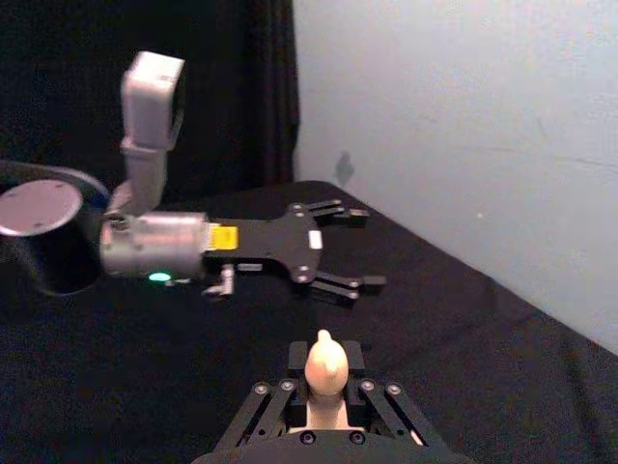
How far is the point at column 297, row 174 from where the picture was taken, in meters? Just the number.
0.985

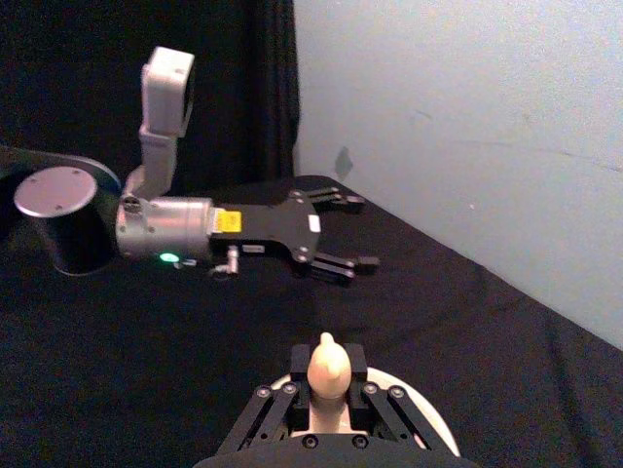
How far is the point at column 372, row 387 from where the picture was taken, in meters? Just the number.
0.135

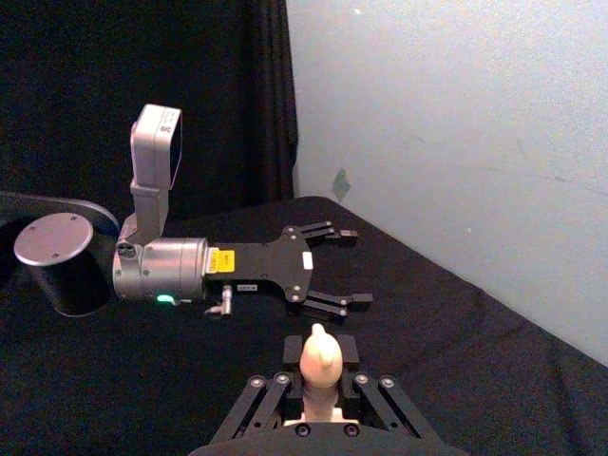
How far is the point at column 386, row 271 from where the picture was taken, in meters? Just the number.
0.572

